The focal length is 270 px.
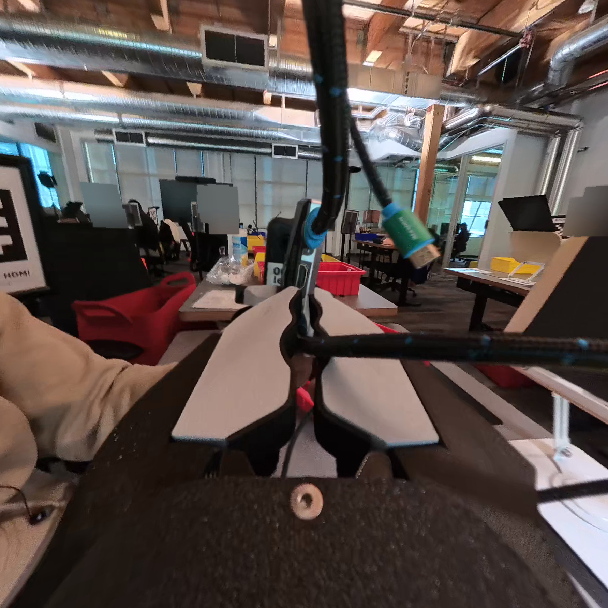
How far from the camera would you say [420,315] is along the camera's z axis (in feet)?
11.170

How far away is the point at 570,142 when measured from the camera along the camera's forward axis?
12.909ft

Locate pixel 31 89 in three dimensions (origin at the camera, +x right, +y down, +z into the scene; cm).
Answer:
(-404.5, -316.7, 421.6)

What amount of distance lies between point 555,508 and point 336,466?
287 millimetres

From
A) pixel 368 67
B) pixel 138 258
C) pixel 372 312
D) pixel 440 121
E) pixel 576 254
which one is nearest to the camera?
pixel 576 254

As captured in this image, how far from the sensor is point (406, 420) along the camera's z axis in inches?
2.65

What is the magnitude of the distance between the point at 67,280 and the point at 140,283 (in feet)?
0.931

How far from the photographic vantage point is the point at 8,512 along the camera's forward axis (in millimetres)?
308

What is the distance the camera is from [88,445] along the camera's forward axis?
0.372m

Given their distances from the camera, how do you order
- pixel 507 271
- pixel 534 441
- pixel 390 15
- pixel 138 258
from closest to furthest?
pixel 534 441
pixel 138 258
pixel 507 271
pixel 390 15

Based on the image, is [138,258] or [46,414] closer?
[46,414]

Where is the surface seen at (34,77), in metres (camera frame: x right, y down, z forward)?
(-4.016, -3.362, 4.242)

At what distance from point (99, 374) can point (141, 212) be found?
429.6cm

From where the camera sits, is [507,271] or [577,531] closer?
[577,531]

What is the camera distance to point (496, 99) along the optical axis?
12.423ft

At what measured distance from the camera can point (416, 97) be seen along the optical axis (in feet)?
11.656

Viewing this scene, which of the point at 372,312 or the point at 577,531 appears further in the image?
the point at 372,312

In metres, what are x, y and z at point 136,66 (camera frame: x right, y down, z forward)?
(-1.849, -2.613, 3.121)

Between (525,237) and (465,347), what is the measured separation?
232.2 centimetres

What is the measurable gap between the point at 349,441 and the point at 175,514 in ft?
0.129

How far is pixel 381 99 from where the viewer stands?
3.644 m

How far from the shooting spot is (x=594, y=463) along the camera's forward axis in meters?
0.419

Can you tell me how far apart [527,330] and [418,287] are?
15.788ft
